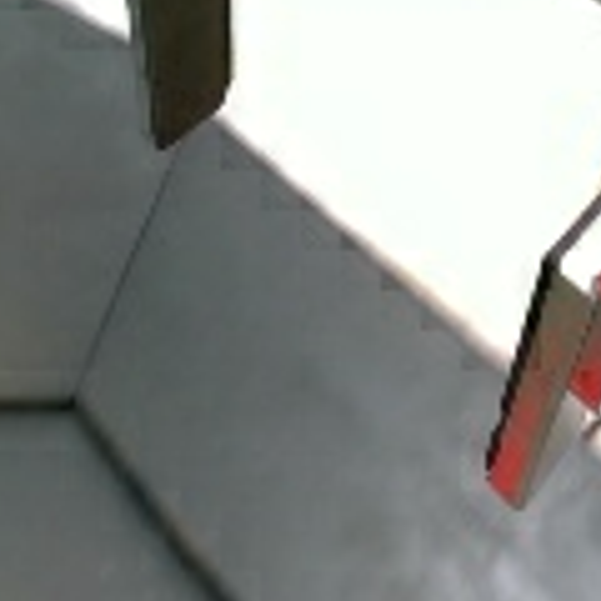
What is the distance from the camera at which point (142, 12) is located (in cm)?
14.6

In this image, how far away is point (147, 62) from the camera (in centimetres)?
15.1

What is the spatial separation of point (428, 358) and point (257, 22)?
1.171ft

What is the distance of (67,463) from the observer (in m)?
0.46

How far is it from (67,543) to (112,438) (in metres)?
0.09

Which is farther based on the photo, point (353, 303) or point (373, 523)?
point (353, 303)

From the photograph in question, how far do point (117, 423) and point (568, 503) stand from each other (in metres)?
0.27

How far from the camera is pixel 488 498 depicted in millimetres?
441

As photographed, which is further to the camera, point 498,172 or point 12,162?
point 498,172

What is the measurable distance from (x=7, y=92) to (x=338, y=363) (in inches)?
9.35

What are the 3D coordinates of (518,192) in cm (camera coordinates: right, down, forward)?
(16.4, -6.0, 60.3)

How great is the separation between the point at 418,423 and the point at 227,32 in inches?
13.05

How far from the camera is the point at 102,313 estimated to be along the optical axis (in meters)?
0.52

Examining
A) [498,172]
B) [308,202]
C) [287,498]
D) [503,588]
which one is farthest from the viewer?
[498,172]

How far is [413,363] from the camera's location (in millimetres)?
491

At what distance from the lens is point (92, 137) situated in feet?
1.76

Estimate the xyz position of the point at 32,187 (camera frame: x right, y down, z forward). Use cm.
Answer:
(-16.6, -5.2, 49.1)

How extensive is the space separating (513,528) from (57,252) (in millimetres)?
305

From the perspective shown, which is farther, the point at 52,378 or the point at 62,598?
the point at 52,378

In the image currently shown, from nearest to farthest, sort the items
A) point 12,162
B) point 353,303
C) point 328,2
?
point 12,162, point 353,303, point 328,2

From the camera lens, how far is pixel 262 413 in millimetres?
480

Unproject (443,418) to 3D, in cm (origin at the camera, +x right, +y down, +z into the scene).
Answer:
(8.6, 5.3, 47.0)

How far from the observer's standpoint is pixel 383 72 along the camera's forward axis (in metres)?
0.68
